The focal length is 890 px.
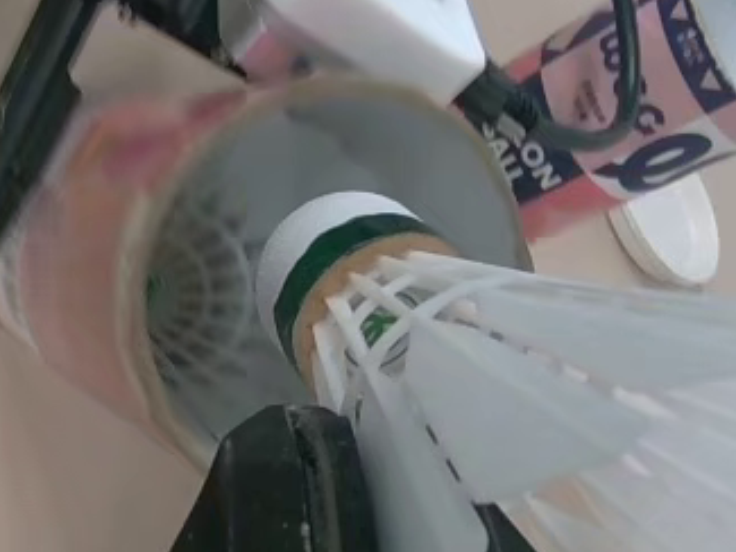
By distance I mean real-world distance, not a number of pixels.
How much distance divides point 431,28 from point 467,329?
0.314ft

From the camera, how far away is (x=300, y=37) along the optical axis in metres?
0.16

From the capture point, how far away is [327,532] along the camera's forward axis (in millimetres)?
65

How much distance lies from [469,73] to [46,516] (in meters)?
0.15

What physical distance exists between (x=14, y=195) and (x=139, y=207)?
0.10m

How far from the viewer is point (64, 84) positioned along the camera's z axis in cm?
20.7

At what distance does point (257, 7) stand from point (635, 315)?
0.334ft

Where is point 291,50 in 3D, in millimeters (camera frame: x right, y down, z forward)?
(-14, -40, 162)

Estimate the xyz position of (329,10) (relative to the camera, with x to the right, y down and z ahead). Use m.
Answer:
(-0.007, -0.045, 0.156)

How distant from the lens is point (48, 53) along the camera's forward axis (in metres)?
0.20

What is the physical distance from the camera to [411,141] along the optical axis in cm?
14.1

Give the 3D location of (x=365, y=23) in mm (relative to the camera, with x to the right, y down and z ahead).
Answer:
(-1, -44, 159)

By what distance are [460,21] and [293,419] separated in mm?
116

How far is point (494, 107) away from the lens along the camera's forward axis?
0.678 ft

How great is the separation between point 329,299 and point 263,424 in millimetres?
31

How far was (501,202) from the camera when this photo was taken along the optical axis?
0.15 meters

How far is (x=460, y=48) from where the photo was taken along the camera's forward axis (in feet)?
0.55

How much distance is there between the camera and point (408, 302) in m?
0.10
